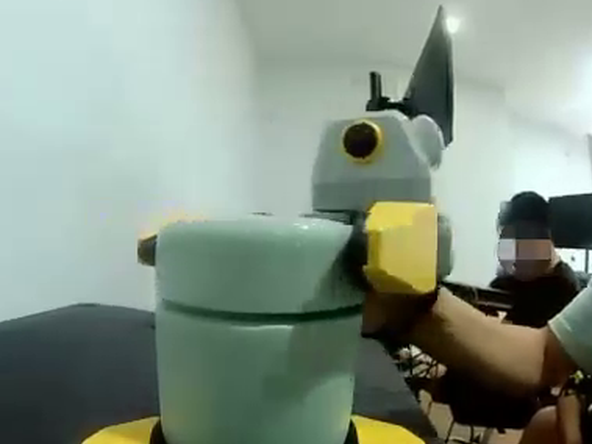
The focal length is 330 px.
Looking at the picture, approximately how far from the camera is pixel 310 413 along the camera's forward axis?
0.235 ft

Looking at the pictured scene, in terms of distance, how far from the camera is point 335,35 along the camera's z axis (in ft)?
6.708

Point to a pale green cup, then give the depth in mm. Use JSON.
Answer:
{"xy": [253, 432], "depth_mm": 67}

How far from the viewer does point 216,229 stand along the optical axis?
2.79 inches

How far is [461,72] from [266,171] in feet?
5.882

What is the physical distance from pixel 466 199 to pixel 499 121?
77.9 centimetres

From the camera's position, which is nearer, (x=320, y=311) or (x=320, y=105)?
(x=320, y=311)

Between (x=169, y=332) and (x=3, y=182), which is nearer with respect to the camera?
(x=169, y=332)

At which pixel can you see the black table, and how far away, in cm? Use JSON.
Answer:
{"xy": [3, 401], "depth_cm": 18.1}

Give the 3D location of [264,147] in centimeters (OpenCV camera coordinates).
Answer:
(-21.7, -54.8, 238.3)

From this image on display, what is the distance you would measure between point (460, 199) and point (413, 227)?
8.300ft

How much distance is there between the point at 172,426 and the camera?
0.243 ft

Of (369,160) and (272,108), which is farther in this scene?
(272,108)

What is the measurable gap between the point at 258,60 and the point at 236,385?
2.644 meters

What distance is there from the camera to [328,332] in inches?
2.95

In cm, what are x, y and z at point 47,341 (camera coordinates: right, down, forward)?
(-36.8, 16.8, 36.5)

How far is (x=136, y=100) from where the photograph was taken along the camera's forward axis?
867mm

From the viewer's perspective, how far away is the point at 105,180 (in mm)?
751

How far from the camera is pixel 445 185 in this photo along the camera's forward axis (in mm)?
2297
